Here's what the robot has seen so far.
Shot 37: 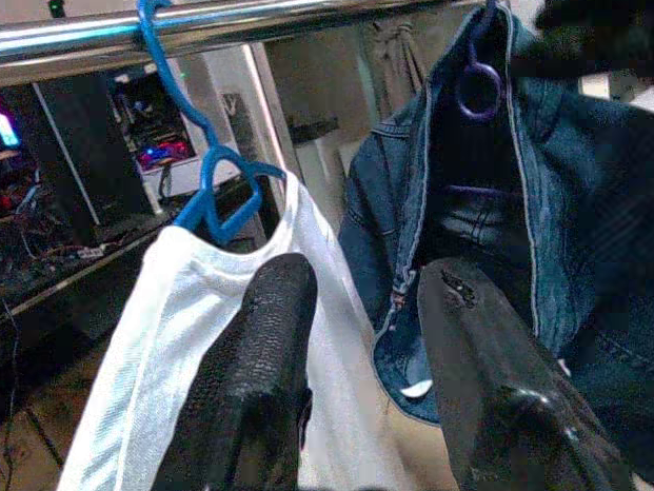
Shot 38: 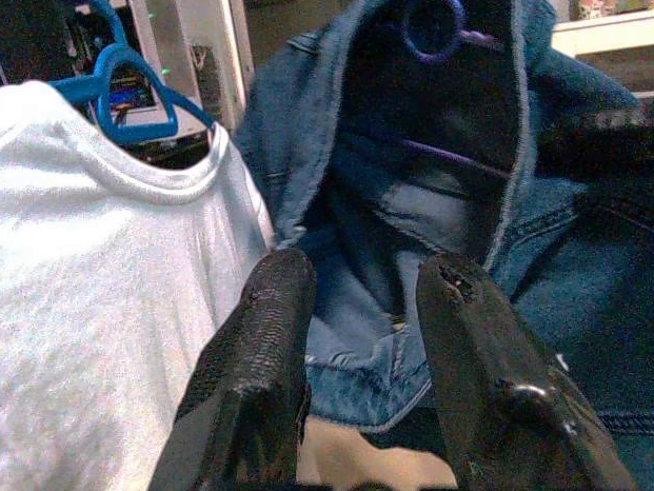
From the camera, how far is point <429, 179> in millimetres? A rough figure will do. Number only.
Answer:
305
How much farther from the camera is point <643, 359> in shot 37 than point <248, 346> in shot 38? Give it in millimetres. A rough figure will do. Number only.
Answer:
230
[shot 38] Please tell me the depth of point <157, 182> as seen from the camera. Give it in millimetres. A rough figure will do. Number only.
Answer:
263
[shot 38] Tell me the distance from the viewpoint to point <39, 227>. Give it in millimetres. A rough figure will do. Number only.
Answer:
201
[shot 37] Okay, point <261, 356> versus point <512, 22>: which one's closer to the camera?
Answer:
point <261, 356>
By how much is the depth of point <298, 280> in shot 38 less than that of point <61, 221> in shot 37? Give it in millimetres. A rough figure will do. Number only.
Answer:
806
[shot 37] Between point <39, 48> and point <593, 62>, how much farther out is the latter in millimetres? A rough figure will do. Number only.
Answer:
50
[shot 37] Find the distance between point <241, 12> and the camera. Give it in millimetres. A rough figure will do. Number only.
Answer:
222
